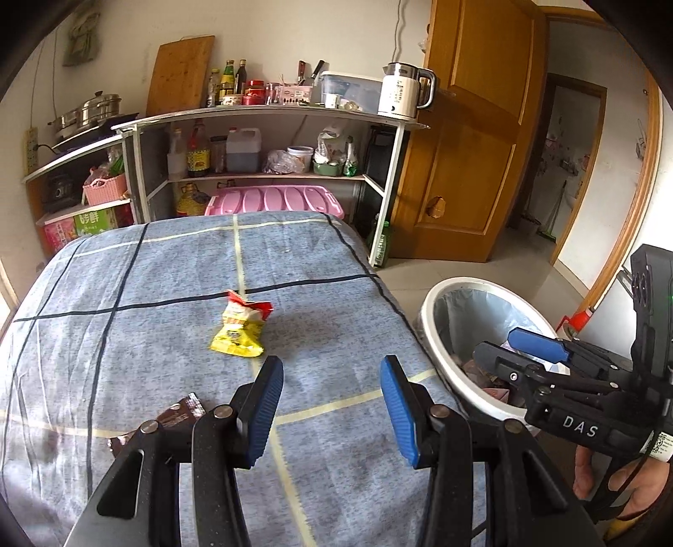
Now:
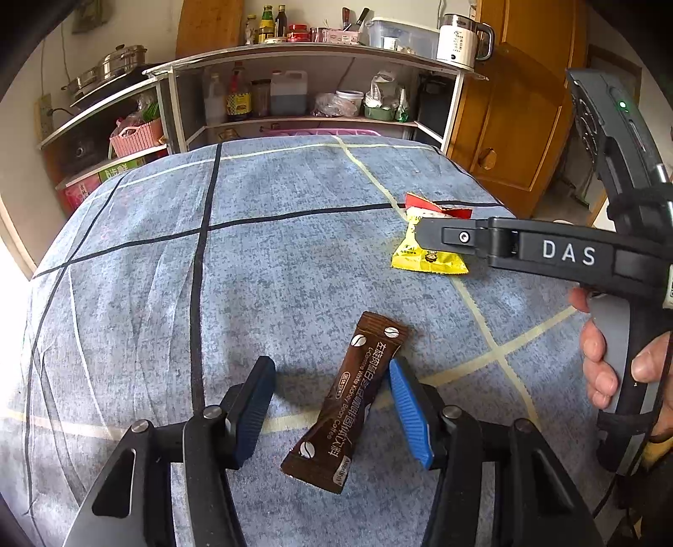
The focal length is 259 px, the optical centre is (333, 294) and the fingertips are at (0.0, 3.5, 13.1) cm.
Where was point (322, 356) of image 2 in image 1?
[148, 402]
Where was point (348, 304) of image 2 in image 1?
[171, 373]
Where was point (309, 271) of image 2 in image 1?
[157, 349]
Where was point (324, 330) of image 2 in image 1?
[153, 388]
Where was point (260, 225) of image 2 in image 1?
[144, 310]
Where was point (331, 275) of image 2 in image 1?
[167, 353]
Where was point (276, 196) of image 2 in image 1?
[162, 285]
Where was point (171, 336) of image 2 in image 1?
[85, 379]
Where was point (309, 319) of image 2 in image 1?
[148, 380]
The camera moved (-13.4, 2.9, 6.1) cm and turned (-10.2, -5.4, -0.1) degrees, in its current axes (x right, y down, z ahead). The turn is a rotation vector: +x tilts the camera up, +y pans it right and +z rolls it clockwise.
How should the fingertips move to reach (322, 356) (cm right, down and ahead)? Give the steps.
Same point in image 1: (148, 402)
Lens distortion: too large to triangulate
Depth: about 12.8 cm
Right of the camera = (x - centre x) * depth / focal length = (322 - 333) * 12.8 / 259 = -0.5 cm
Down from the camera = (y - centre y) * depth / focal length = (356 - 294) * 12.8 / 259 = 3.1 cm
From the fingertips = (right, down, depth) - fingertips = (-0.5, 3.1, 12.8) - (0.0, 3.5, 13.1) = (-0.5, -0.4, -0.3) cm
Would the fingertips close on that exact spot? yes
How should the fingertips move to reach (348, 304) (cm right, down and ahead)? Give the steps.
Same point in image 1: (171, 373)
Lens distortion: too large to triangulate
Depth: about 14.9 cm
Right of the camera = (x - centre x) * depth / focal length = (348 - 333) * 14.9 / 259 = 0.9 cm
Down from the camera = (y - centre y) * depth / focal length = (304 - 294) * 14.9 / 259 = 0.6 cm
From the fingertips = (right, down, depth) - fingertips = (0.9, 0.6, 14.9) - (0.0, 3.5, 13.1) = (0.9, -2.9, 1.8) cm
Would the fingertips close on that exact spot? no
